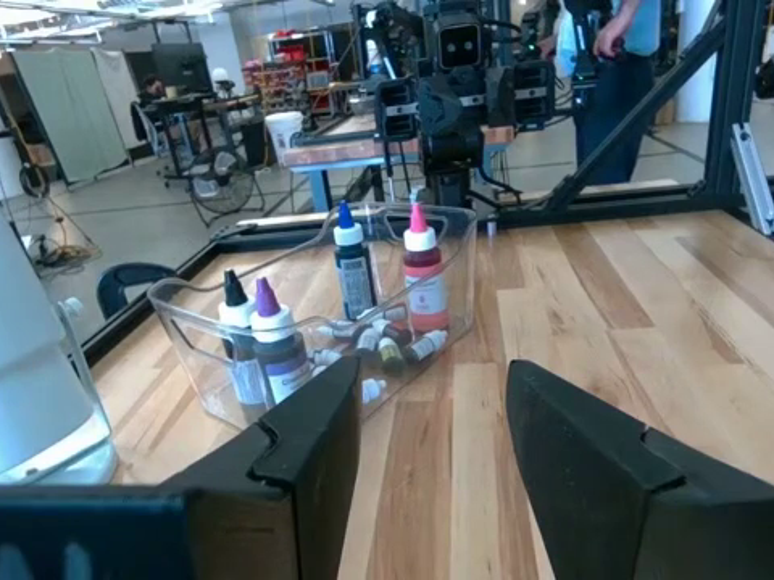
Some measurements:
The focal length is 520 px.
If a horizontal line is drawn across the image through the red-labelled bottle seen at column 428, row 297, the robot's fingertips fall below it.
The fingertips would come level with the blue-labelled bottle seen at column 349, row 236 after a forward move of 0.395 metres.
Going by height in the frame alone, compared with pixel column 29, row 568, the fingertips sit higher.
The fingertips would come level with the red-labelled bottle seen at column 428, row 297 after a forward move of 0.325 metres.
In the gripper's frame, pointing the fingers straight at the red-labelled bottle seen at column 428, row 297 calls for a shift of 0.015 metres right and 0.100 metres down.
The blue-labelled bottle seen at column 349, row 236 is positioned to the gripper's left.
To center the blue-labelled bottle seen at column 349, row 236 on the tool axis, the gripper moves 0.058 metres left and 0.064 metres down.
